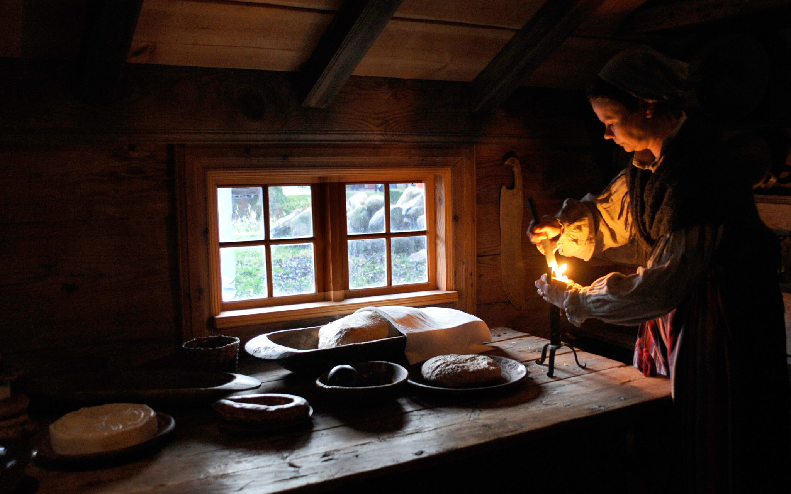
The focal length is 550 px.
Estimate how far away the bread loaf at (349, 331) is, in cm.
202.1
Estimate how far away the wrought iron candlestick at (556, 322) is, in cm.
192.4
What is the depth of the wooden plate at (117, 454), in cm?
130.6
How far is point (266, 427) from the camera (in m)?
1.484
